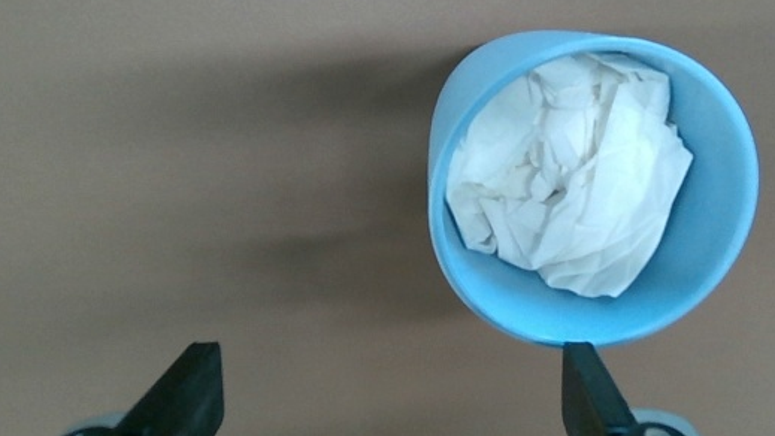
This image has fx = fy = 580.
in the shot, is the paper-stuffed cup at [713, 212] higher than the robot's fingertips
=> Yes
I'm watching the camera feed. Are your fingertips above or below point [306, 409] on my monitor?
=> Above
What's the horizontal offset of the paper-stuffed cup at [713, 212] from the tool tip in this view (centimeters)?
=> Right by 8 cm
